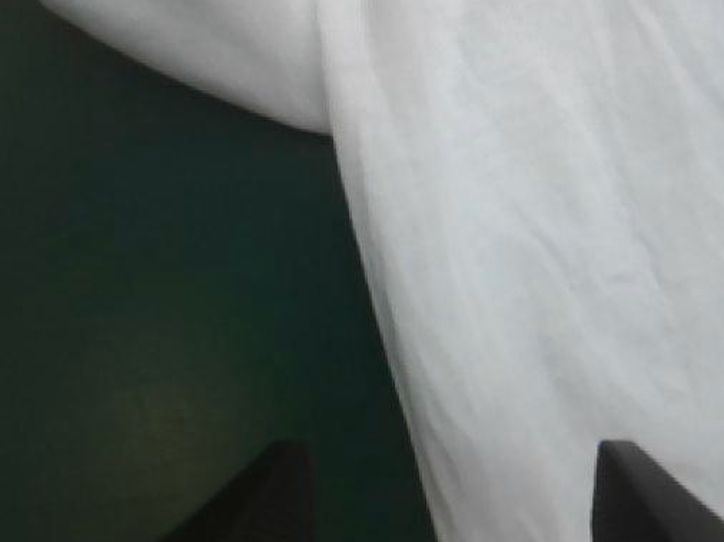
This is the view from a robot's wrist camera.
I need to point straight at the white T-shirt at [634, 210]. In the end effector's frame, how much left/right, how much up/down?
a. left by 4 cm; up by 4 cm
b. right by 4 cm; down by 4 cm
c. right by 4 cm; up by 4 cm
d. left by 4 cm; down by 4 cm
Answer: c
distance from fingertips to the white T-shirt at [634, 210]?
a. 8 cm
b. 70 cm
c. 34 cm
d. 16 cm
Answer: a
